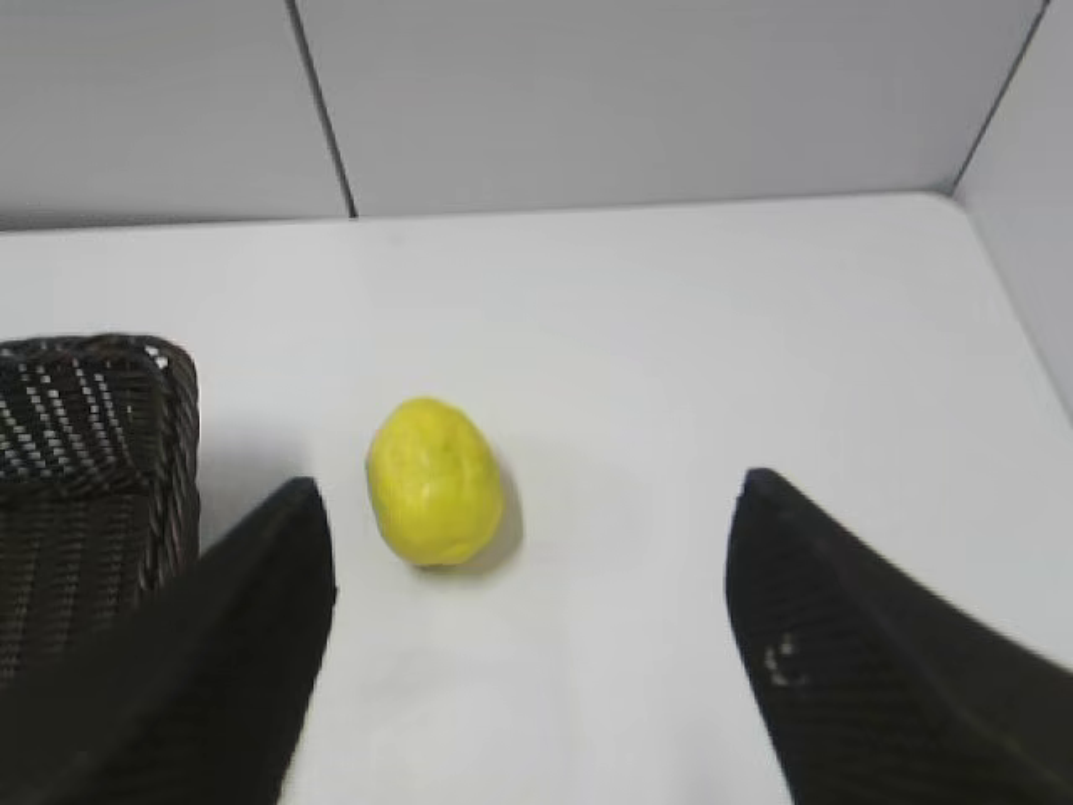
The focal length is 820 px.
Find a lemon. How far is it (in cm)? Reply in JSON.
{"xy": [436, 480], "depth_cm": 35.7}
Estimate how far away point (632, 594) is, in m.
0.384
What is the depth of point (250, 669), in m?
0.094
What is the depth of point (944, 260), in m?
0.504
